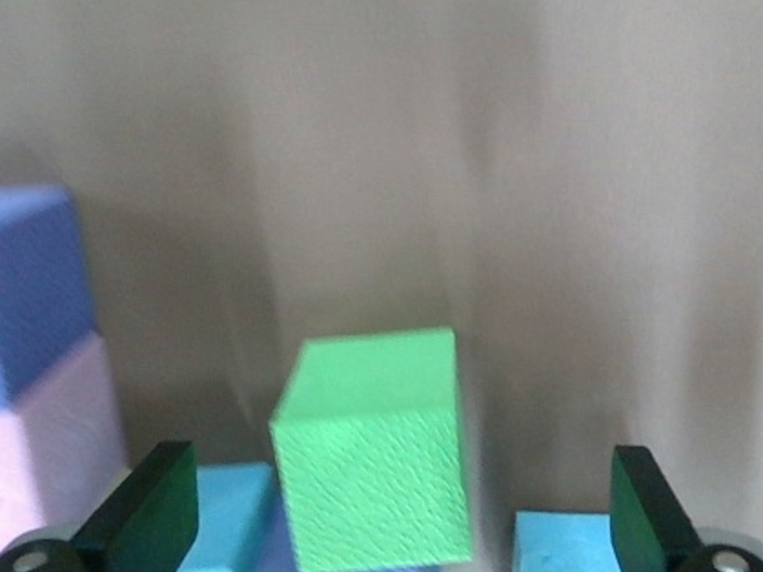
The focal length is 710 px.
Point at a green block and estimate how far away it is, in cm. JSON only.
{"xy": [366, 419], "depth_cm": 22.2}
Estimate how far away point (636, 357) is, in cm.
28.3
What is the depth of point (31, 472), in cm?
23.4
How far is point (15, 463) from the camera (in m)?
0.230
